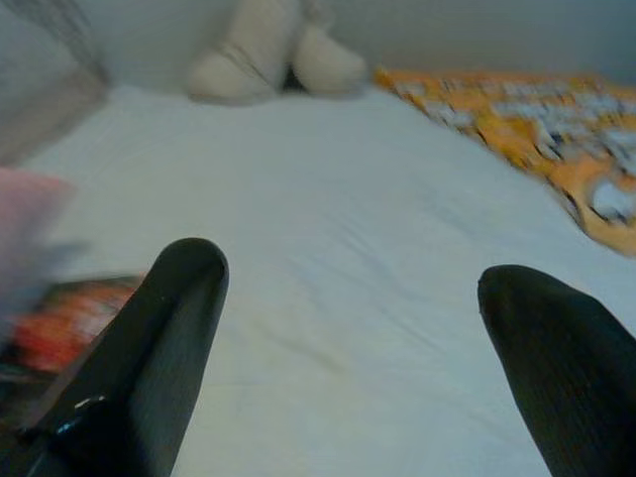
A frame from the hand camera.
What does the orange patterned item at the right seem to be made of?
Fabric
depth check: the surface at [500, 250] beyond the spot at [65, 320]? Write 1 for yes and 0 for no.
1
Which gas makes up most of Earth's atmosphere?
Nitrogen
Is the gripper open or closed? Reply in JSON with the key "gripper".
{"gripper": "open"}
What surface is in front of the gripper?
It is a pale, slightly wrinkled surface that looks like a bed sheet.
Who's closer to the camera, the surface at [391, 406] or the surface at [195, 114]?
The surface at [391, 406]
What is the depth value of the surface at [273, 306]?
Roughly 38.3 centimeters
